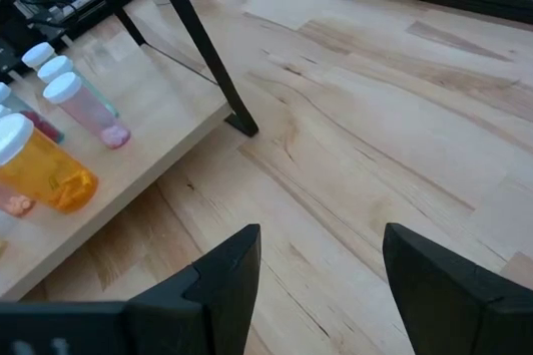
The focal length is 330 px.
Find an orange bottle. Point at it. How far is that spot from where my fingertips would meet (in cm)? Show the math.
Where the fingertips would meet: pixel (322, 237), depth: about 10.9 cm
Orange bottle: pixel (44, 164), depth: about 22.4 cm
Ahead = object depth - fingertip depth = 22.4 - 10.9 = 11.5 cm
Right of the fingertips: about -18.1 cm
Down from the fingertips: about -3.0 cm
Distance = sqrt(ahead^2 + right^2 + down^2) = sqrt(11.5^2 + (-18.1)^2 + (-3.0)^2) = 21.7 cm
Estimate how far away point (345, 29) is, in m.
0.35
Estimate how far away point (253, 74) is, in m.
0.35
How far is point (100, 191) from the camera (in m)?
0.25
